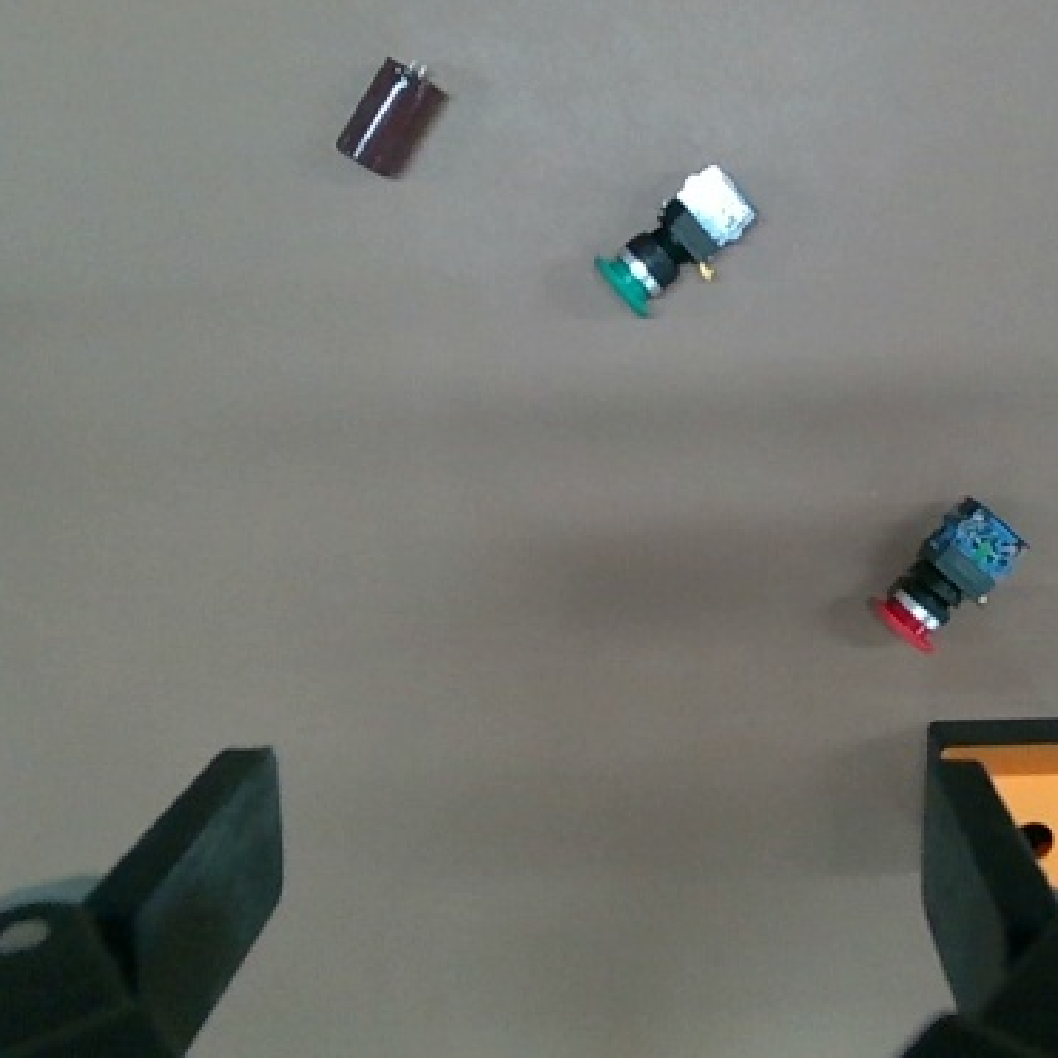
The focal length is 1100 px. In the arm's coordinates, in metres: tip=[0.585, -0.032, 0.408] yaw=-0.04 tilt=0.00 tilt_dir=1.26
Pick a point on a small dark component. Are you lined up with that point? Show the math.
Small dark component: pixel (388, 120)
Going straight down, the gripper lands at: (654, 406)
Error right in the image ≈ -0.125 m
Error up in the image ≈ 0.143 m
Image right, in the arm's axes = (cos(yaw), sin(yaw)) = (cos(-0.04), sin(-0.04)) = (0.999, -0.040)
Image up, in the arm's axes = (-sin(yaw), cos(yaw)) = (0.040, 0.999)
Move = error right · image right + error up · image up = -0.125 · (0.999, -0.040) + 0.143 · (0.040, 0.999) = (-0.119, 0.148) m
Target = tip + move = (0.585, -0.032) + (-0.119, 0.148) = (0.466, 0.116) m
Length of the move = √((-0.119)² + 0.148²) = 0.190 m
Lined up (within 0.02 m)? 0.190 ≥ 0.02, so no
